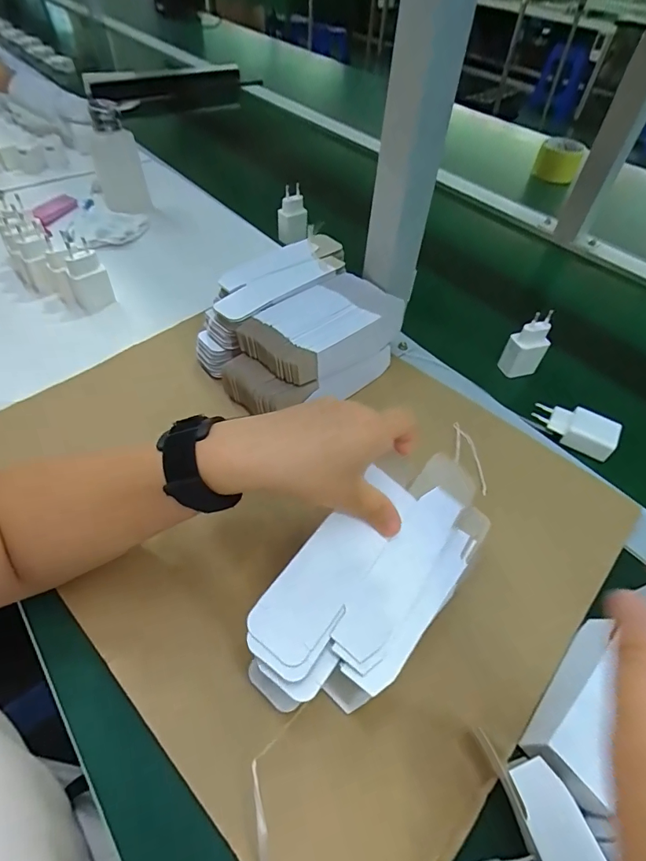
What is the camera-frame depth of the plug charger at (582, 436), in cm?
46.0
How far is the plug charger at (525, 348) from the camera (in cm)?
50.2
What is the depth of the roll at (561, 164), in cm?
92.0
